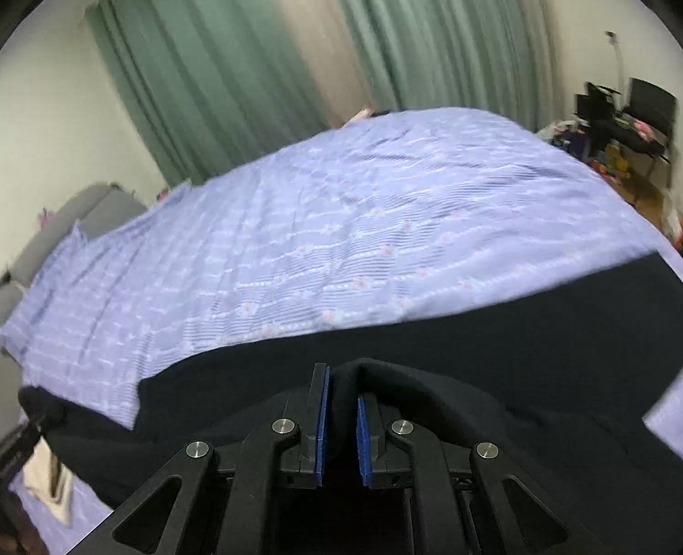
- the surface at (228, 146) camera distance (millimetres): 1776
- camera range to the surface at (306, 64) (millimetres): 1402
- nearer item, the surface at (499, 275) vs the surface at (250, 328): surface at (499, 275)
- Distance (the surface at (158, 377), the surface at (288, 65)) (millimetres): 1848
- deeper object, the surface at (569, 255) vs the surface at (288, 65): surface at (288, 65)
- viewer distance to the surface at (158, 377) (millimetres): 341
